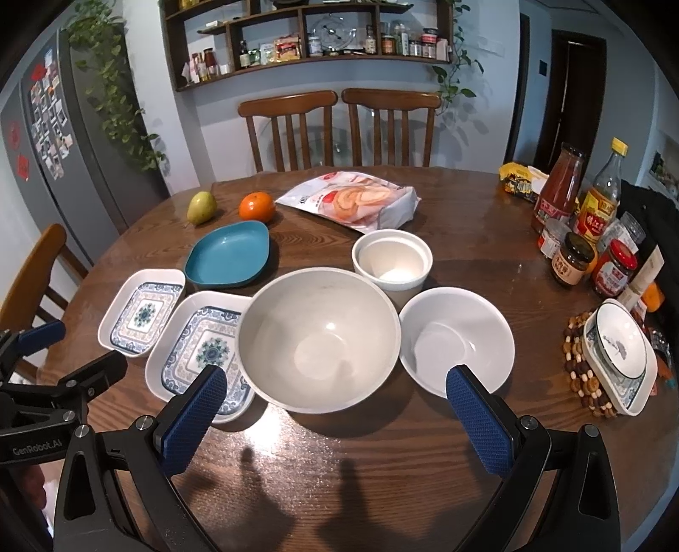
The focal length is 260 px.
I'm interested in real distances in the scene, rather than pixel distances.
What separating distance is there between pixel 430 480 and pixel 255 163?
49.58 inches

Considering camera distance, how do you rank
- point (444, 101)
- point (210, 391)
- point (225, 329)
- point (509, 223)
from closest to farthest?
point (210, 391), point (225, 329), point (509, 223), point (444, 101)

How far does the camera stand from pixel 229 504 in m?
0.160

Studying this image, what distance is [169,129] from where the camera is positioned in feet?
3.058

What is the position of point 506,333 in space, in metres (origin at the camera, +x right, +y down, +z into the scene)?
(0.159, 0.040, 0.207)

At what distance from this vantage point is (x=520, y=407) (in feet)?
0.655

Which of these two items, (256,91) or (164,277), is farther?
(256,91)

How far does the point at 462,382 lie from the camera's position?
92mm

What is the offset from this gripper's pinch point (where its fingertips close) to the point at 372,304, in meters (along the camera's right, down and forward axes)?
(0.032, -0.023, 0.116)

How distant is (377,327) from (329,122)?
1050mm

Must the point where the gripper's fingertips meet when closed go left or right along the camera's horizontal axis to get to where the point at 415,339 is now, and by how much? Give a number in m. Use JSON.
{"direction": "right", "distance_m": 0.078}

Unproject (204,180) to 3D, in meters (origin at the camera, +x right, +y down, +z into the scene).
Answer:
(-0.748, -0.622, 1.245)

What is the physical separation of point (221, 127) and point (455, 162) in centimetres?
132.1

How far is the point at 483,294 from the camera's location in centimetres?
29.9

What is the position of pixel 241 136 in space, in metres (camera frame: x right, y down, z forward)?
(-0.518, -0.835, 1.168)

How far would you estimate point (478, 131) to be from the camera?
3.597ft

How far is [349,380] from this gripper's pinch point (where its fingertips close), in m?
0.112

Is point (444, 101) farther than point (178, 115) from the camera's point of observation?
Yes

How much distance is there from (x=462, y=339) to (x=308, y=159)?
110.2 centimetres

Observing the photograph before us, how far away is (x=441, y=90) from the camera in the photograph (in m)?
0.918

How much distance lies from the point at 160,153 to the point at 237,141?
44.1cm

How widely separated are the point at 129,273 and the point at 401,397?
491 mm

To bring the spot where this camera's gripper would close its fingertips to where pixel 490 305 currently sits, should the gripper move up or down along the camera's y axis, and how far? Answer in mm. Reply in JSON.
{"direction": "up", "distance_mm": 22}

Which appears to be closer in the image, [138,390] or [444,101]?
[138,390]

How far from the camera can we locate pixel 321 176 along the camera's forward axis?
1.613 ft

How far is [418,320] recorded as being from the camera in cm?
25.0

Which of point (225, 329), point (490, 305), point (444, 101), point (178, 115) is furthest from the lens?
point (444, 101)
